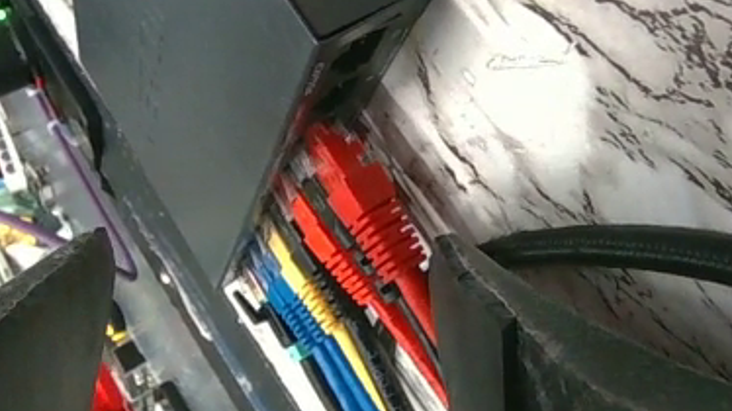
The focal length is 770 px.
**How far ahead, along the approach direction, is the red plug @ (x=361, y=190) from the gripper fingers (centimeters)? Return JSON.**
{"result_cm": 0.8}

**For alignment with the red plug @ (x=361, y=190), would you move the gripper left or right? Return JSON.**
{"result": "right"}

